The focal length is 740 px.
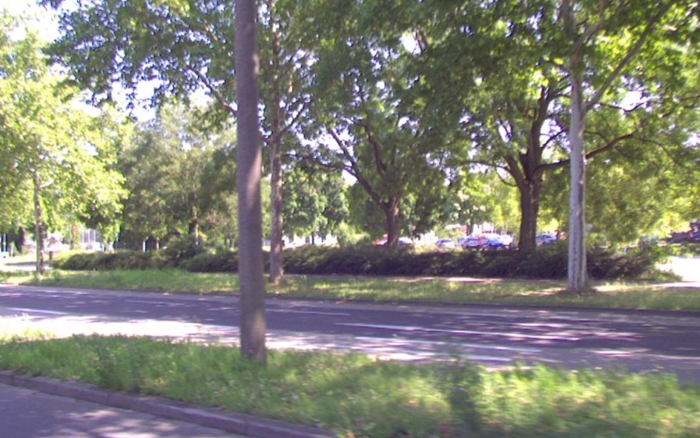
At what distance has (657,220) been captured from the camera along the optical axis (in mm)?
30814

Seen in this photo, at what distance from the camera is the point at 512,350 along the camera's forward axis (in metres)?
9.16

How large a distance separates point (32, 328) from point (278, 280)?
16.7 meters

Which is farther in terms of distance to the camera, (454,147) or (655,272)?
(454,147)

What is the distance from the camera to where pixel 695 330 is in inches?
456

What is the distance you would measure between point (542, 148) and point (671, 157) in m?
5.13

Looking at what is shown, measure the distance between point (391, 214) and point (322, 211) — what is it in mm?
33058

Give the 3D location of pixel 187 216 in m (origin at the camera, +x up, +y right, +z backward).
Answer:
(0.15, -10.30, -46.35)

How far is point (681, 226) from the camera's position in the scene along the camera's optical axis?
4781 centimetres

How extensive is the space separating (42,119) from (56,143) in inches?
138

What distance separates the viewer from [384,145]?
39.4 m

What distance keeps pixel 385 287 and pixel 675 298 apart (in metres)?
8.43

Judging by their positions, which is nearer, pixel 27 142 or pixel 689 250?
pixel 689 250

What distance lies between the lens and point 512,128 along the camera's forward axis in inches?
1270

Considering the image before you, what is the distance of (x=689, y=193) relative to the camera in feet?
95.4

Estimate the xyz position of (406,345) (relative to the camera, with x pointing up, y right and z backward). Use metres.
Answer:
(-1.62, 0.73, -9.72)

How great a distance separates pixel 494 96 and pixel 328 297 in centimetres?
1254

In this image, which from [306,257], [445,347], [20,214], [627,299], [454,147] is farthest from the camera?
[20,214]

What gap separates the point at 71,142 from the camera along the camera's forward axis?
37.8 meters

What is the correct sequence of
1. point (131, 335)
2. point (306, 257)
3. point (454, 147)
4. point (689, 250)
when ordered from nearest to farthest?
point (131, 335) → point (689, 250) → point (454, 147) → point (306, 257)

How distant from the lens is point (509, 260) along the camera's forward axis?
29.1 m

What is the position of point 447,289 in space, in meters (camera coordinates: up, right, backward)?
(-1.91, 2.67, -20.60)

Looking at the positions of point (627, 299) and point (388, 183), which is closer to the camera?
point (627, 299)
